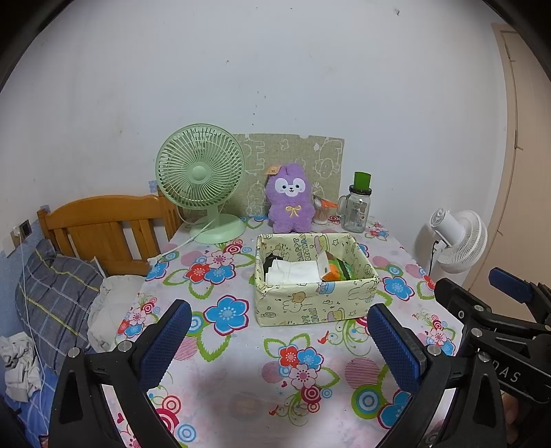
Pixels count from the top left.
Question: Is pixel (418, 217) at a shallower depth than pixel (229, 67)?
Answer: No.

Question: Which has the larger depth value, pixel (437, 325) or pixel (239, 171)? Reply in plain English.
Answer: I think pixel (239, 171).

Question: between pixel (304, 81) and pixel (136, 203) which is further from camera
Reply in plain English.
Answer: Pixel (136, 203) is deeper.

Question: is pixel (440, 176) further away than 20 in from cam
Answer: Yes.

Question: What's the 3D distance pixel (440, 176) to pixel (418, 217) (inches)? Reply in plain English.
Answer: It's about 8.6 in.

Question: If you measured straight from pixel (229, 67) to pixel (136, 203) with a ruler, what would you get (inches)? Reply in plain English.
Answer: They're about 22.0 in apart.

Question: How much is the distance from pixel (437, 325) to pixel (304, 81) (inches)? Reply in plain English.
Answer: approx 29.1 in

